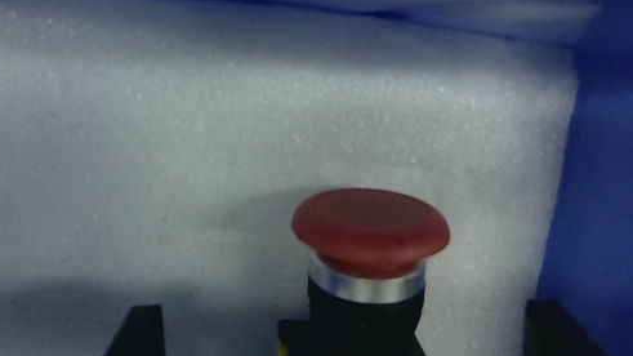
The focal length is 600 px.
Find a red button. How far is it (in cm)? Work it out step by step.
Position in the image: (368, 232)
Opposite edges: (295, 233), (449, 233)
Apparent size = 449 - 295 = 154 px
Actual size ~ 3.7 cm
Distance from the camera = focal length * actual size / apparent size = 600 * 3.7 / 154 = 14.4 cm
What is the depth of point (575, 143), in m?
0.17
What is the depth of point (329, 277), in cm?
14.3
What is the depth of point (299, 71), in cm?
16.3
